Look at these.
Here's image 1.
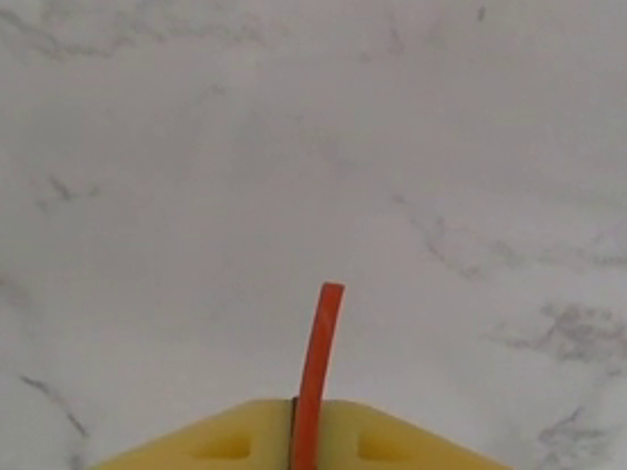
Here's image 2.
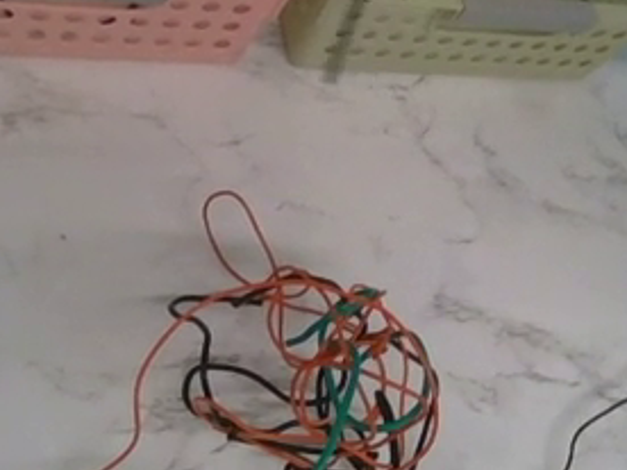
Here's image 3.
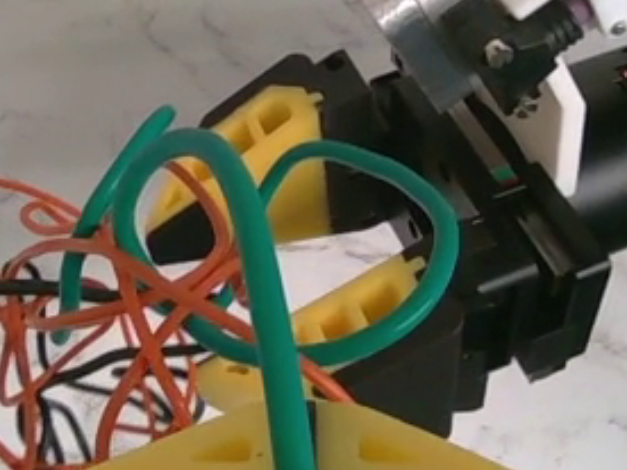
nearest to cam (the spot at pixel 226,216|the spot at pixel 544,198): the spot at pixel 544,198
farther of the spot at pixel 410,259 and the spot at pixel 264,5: the spot at pixel 264,5
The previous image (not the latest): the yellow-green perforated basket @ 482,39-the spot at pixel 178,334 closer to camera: the spot at pixel 178,334
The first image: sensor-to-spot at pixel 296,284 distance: 21.9 cm
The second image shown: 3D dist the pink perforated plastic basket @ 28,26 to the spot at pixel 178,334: 15.0 cm
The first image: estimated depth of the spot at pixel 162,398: 21.0 cm
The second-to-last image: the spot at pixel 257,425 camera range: 38.4 cm
